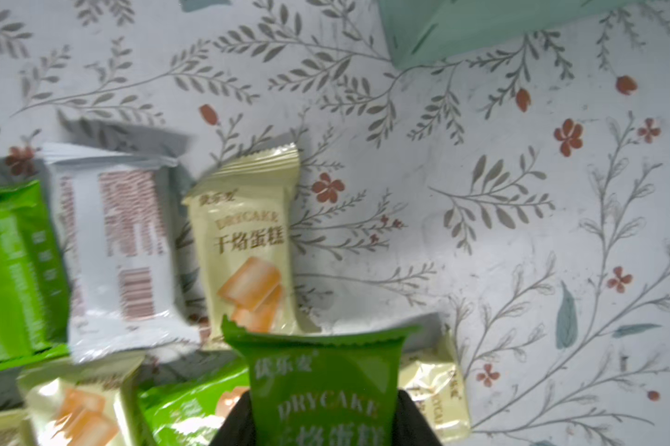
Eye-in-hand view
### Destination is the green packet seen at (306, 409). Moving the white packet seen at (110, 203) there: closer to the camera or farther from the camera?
closer

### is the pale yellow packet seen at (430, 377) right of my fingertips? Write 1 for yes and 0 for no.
1

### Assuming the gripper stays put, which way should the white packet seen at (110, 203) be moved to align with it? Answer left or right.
right

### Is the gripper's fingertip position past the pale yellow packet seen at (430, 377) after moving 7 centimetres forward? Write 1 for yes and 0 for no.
1

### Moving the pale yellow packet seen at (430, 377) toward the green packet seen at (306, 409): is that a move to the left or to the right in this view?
left

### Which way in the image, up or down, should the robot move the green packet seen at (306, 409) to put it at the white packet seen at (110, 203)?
up

